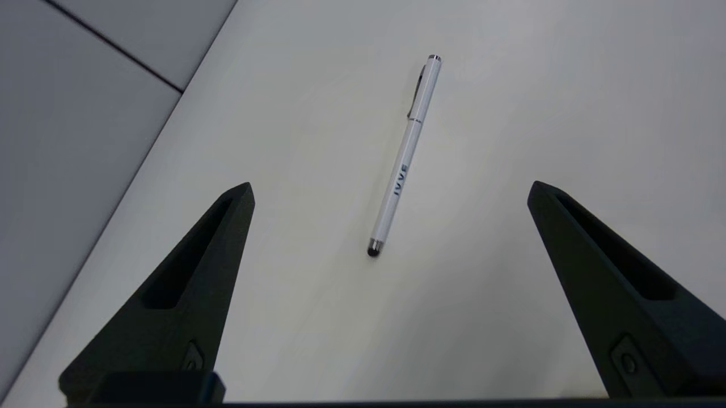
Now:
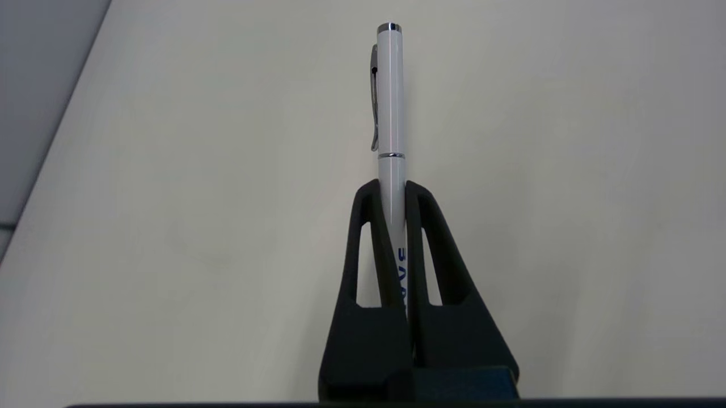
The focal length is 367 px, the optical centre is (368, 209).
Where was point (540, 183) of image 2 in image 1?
[549, 113]
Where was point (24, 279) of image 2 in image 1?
[185, 118]
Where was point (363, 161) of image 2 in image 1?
[425, 78]
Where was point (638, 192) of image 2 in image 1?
[620, 131]
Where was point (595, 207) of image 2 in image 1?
[585, 136]
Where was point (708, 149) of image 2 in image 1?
[681, 109]
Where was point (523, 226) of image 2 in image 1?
[528, 140]
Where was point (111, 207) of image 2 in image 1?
[248, 81]
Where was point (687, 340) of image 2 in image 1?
[627, 237]
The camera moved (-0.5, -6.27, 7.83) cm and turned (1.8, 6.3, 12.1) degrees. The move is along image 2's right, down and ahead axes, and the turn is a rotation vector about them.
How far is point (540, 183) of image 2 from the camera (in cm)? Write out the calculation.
In image 1: (549, 113)
Lens distortion: small
Corrected for the turn = (549, 113) rotated by (-1.8, -6.3, -12.1) degrees = (479, 99)
Parallax in y = 99 - 183 = -84 px
Pixels from centre = 99 - 209 = -110 px
Depth = (focal length × move down - pixels from centre × move ahead) / parallax = (367 × (-6.27) - (-110) × 7.83) / (-84) = (-2301.09 - (-861.3)) / (-84) = -1439.79 / (-84) = 17.1 cm
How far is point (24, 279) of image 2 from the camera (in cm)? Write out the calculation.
In image 1: (185, 118)
Lens distortion: small
Corrected for the turn = (185, 118) rotated by (-1.8, -6.3, -12.1) degrees = (118, 172)
Parallax in y = 172 - 279 = -107 px
Pixels from centre = 172 - 209 = -37 px
Depth = (focal length × move down - pixels from centre × move ahead) / parallax = (367 × (-6.27) - (-37) × 7.83) / (-107) = (-2301.09 - (-289.71)) / (-107) = -2011.38 / (-107) = 18.8 cm
